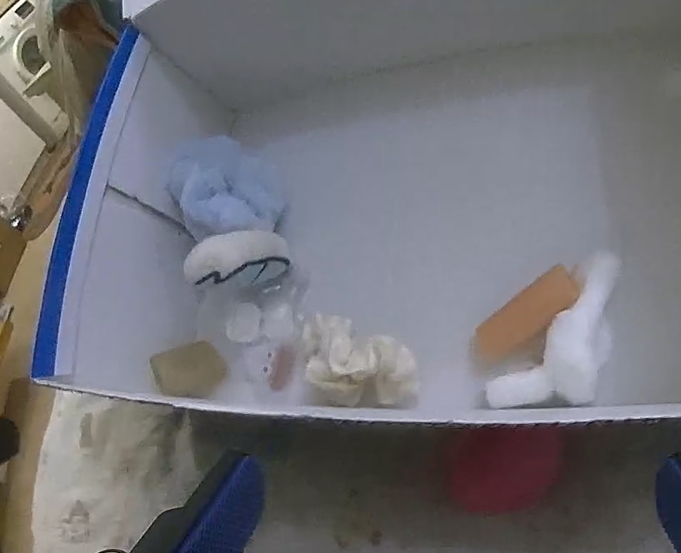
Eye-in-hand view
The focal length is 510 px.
larger camera distance the point at (92,419) or the point at (226,511) - the point at (92,419)
depth to the point at (326,258) - 11.6 inches
d(the point at (92,419), the point at (226,511)) - 12.1 inches
the point at (326,258) → the point at (529,37) length - 7.0 inches
far object the point at (529,37) vs the point at (239,528) - the point at (529,37)
the point at (83,88) z-depth - 26.0 inches
